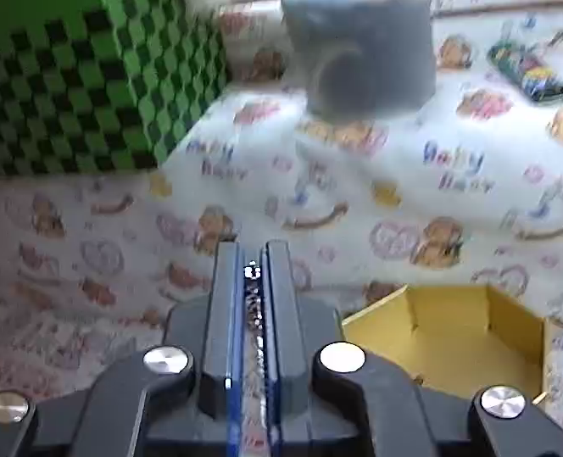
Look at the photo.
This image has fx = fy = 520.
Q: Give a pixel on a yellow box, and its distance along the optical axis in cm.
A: x=448, y=336, 31 cm
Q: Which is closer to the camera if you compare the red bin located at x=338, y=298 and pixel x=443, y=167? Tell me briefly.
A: This image doesn't seem to have a red bin in it.
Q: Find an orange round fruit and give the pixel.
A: I can't spot any orange round fruit.
